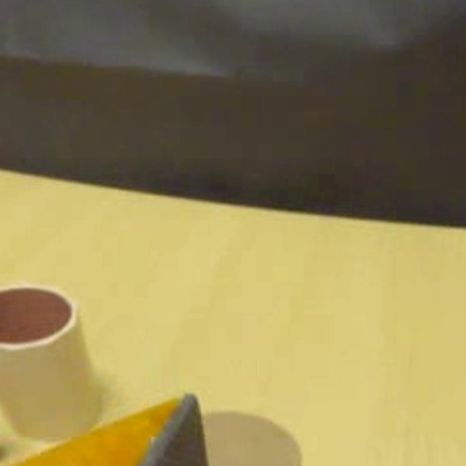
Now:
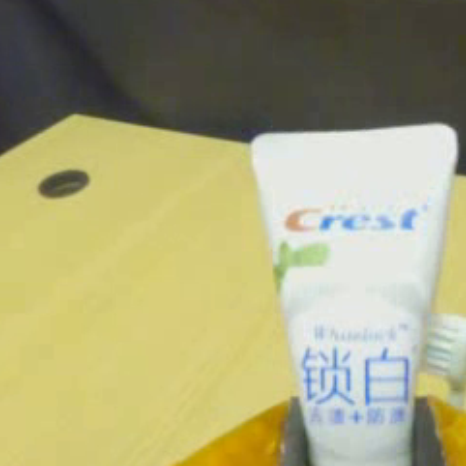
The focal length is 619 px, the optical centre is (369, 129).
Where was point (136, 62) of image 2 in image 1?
out of view
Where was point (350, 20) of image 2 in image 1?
[73, 81]
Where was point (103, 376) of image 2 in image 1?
out of view
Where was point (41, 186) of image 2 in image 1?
out of view
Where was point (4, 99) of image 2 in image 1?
out of view
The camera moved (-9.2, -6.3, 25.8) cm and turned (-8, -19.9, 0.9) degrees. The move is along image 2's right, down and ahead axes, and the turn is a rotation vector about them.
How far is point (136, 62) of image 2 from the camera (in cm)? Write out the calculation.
Same point in image 1: out of view, so can't triangulate
Depth ≈ 62.1 cm
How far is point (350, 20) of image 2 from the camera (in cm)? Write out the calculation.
Same point in image 1: (73, 81)
Lens distortion: too large to triangulate
Depth ≈ 50.4 cm
